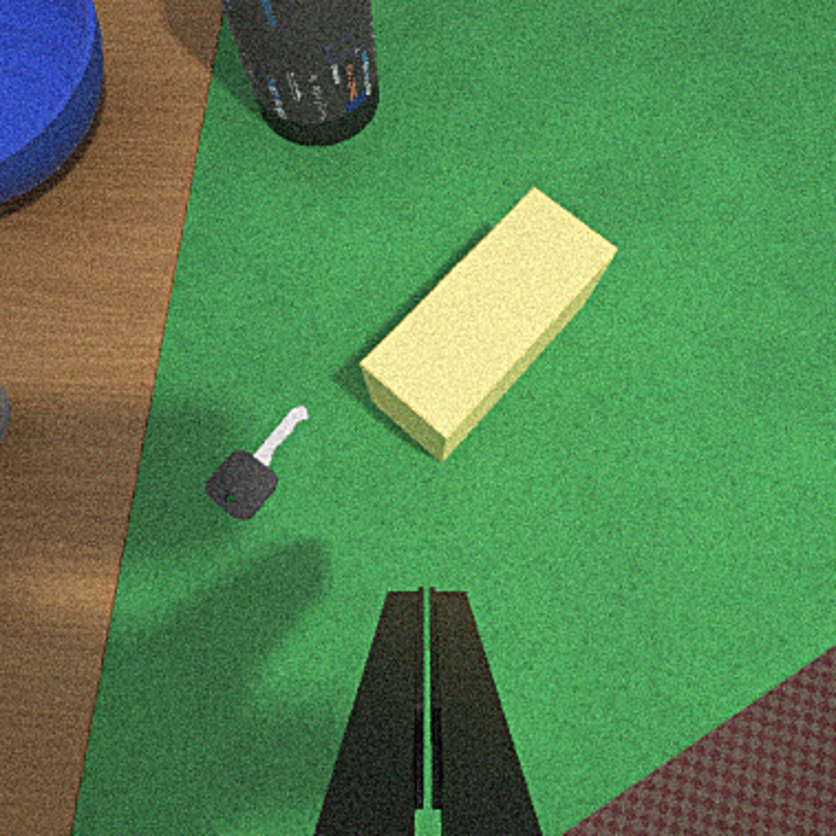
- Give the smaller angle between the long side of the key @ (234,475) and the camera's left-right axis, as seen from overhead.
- 53°
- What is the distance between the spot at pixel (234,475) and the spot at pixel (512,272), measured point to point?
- 13.3 cm
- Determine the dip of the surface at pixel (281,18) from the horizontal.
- 90°
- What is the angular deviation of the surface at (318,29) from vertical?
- 0°
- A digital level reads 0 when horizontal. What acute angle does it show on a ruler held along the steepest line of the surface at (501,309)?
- 0°
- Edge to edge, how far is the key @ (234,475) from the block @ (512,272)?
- 2.7 cm
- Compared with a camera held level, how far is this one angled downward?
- 75°
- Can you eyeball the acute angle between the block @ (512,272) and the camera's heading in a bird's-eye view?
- 44°
